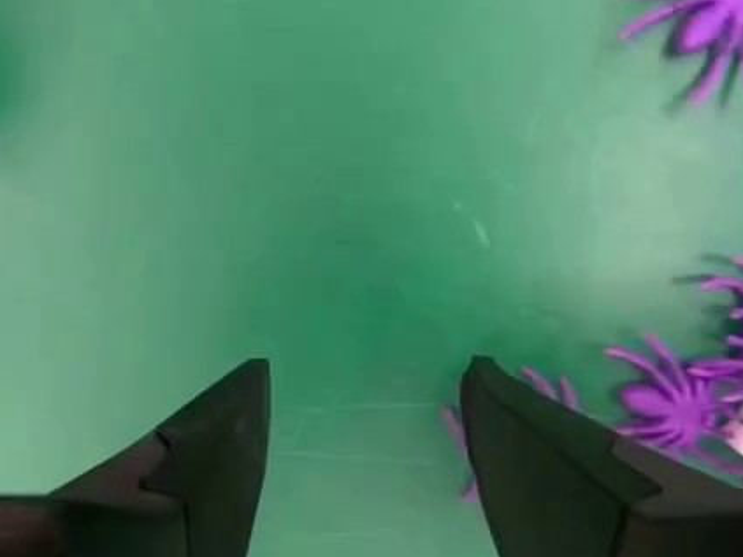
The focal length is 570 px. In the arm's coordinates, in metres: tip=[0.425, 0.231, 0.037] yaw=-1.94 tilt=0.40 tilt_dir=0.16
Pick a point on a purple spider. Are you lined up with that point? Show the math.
Purple spider: at (731, 4)
Spot straight below the gripper: (369, 375)
Error right in the image ≈ 0.064 m
Error up in the image ≈ 0.068 m
Image right, in the arm's axes = (cos(yaw), sin(yaw)) = (cos(-1.94), sin(-1.94)) = (-0.361, -0.933)
Image up, in the arm's axes = (-sin(yaw), cos(yaw)) = (0.933, -0.361)
Move = error right × image right + error up × image up = 0.064 × (-0.361, -0.933) + 0.068 × (0.933, -0.361) = (0.040, -0.084) m
Goal = tip + move = (0.425, 0.231) + (0.040, -0.084) = (0.465, 0.147) m
Distance to move = √(0.040² + (-0.084)²) = 0.093 m
Lined up (within 0.02 m)? 0.093 ≥ 0.02, so no
